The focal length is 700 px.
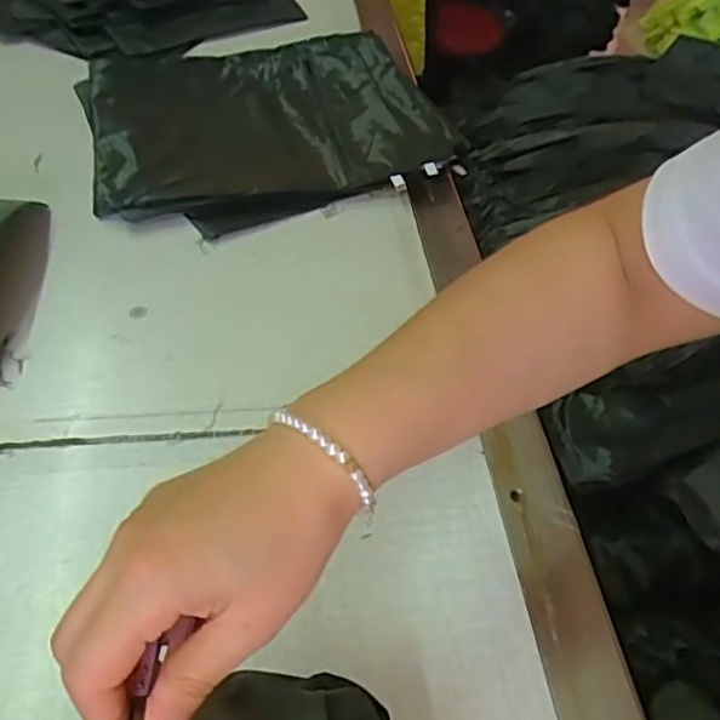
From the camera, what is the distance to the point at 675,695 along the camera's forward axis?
32.34 inches

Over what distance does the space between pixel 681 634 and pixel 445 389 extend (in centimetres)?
97.6

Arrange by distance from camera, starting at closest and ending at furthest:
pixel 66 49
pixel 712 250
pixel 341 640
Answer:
pixel 712 250, pixel 341 640, pixel 66 49

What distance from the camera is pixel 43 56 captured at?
857mm

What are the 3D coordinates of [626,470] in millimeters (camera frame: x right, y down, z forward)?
(388, 162, 1026)

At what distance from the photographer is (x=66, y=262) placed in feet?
1.95

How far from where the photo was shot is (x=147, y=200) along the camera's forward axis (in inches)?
25.05

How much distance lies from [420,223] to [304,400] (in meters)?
0.43

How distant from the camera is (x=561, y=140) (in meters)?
1.22

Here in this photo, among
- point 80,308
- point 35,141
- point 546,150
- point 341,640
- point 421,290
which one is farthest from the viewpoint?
point 546,150

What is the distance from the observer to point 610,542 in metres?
1.05

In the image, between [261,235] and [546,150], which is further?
[546,150]

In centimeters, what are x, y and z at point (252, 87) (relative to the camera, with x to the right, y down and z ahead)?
(-12.7, -32.1, 83.0)

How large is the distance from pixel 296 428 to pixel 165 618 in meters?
0.08

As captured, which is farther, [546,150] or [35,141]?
[546,150]

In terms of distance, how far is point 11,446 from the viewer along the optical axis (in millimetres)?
481

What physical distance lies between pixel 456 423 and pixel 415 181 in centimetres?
44.0

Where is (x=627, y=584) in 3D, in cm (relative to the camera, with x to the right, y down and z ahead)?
(40.3, 33.9, 106.0)

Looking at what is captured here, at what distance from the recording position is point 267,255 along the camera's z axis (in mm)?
635

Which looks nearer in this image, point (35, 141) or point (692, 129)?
point (35, 141)

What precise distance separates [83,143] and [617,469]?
2.683 feet

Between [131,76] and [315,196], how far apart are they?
327 mm

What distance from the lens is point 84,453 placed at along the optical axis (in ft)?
1.57
